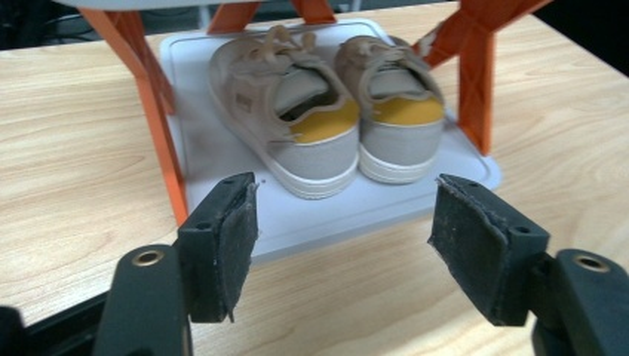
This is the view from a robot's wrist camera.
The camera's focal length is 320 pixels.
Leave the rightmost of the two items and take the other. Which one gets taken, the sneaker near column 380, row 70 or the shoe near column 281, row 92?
the shoe
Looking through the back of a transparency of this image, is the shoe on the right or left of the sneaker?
right
